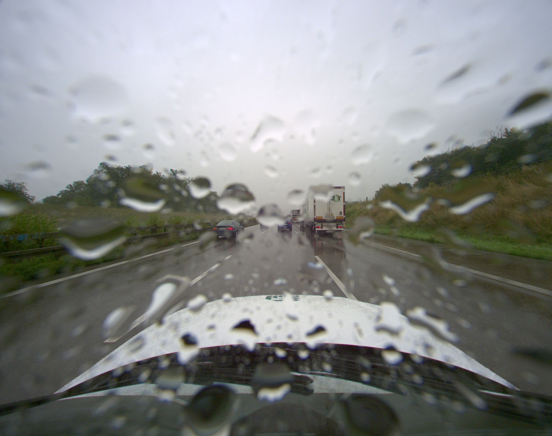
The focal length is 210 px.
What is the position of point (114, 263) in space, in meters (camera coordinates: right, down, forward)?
(-6.31, 1.74, 7.86)

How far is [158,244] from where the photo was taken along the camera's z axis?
11318 mm

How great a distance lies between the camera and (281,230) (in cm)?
2417

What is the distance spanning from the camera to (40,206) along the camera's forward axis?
109 feet

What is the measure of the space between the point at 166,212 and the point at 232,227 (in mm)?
62259

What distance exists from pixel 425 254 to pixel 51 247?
44.4ft

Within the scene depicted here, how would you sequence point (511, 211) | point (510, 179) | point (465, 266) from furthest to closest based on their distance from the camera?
point (510, 179)
point (511, 211)
point (465, 266)

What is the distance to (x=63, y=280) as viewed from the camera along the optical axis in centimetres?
546

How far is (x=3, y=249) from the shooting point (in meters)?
5.41

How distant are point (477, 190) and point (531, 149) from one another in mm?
87517

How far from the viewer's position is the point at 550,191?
11.5 m

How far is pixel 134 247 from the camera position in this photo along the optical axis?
963 cm

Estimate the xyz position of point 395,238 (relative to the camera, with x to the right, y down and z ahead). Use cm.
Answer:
(911, 169, 1631)

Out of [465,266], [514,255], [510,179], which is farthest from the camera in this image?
[510,179]

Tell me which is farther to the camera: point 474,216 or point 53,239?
point 474,216

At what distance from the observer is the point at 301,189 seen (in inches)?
670

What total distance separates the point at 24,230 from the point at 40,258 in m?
0.96

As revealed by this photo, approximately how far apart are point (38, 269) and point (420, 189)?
32.3 metres

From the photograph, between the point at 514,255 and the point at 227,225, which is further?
the point at 227,225

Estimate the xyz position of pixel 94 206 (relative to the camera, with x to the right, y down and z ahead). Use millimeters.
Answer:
(-39495, -2169, 43943)

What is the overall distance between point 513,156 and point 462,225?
97.6m

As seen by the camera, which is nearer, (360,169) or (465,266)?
(465,266)

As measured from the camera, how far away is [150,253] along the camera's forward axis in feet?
30.8
